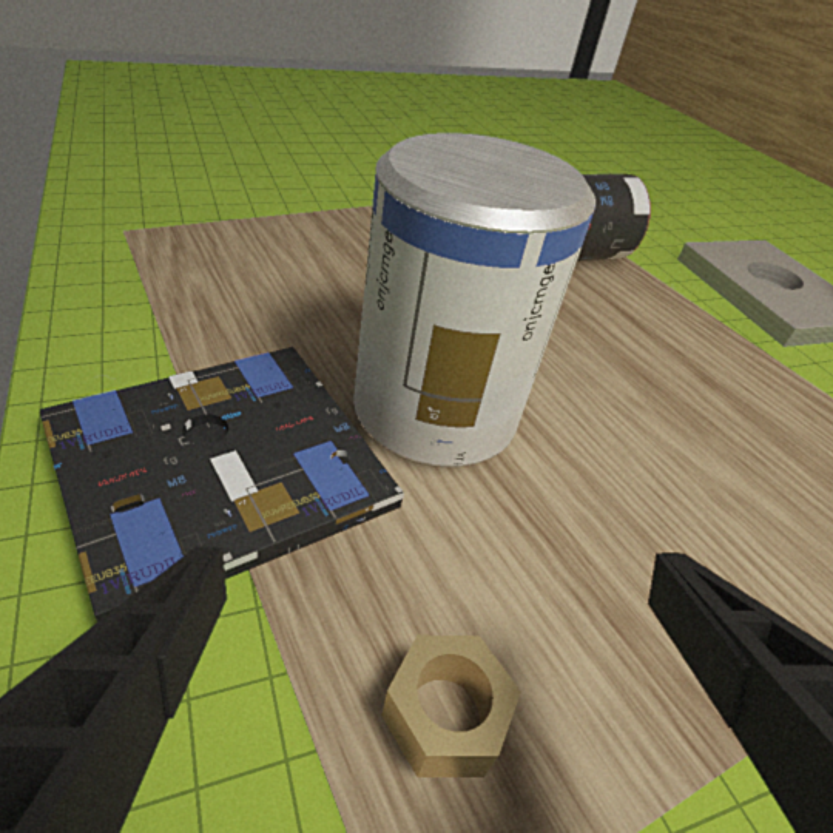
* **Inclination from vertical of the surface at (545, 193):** 90°
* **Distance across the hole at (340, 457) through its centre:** 0.8 cm
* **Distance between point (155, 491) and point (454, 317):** 12.0 cm
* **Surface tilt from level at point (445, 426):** 90°
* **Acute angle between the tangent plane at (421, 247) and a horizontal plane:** 90°
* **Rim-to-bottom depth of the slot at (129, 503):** 0.5 cm
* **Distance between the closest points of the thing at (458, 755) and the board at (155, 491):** 5.3 cm
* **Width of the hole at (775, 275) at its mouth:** 3.5 cm
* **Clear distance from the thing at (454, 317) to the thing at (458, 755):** 7.9 cm
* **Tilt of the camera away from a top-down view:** 48°
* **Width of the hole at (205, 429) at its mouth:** 1.8 cm
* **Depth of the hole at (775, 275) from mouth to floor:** 1.1 cm
